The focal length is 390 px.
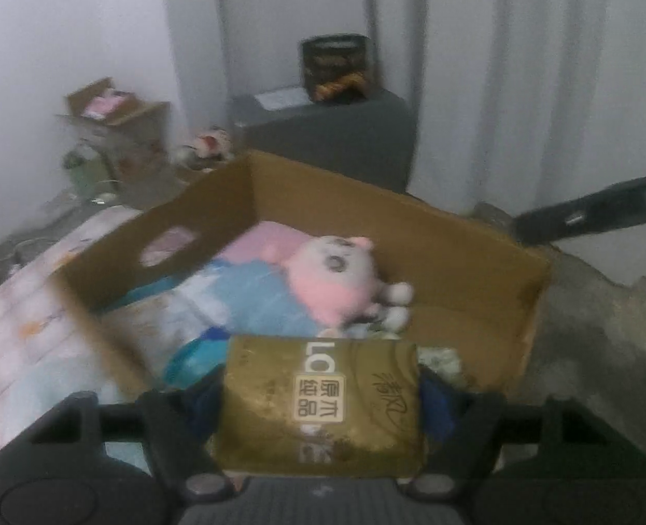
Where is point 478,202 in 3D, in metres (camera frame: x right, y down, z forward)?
(0.581, -0.228, 1.362)

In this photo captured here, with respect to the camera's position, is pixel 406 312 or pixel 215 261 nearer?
pixel 406 312

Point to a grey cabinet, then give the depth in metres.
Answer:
(343,136), 1.215 metres

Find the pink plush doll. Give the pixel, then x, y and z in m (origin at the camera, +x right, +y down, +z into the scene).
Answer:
(335, 276), at (0.011, 0.013, 0.357)

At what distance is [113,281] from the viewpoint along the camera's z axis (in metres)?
0.38

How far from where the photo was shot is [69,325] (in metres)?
0.41

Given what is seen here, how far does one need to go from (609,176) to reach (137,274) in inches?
50.23

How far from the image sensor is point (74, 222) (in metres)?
1.50

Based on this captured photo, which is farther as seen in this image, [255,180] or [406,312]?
[255,180]

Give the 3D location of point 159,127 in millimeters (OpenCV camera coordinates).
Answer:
(-763, -641, 1623)

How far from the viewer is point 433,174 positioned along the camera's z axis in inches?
52.06

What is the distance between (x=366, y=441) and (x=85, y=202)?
6.263ft

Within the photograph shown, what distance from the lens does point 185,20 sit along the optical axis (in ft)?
4.32

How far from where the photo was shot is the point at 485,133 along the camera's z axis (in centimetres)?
115.0

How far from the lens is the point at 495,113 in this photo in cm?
111.5

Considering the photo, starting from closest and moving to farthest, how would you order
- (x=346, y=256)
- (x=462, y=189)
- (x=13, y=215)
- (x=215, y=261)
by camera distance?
(x=346, y=256) < (x=215, y=261) < (x=462, y=189) < (x=13, y=215)

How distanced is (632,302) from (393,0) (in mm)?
1315

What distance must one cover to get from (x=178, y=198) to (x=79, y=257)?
134mm

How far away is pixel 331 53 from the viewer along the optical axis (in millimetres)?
1048
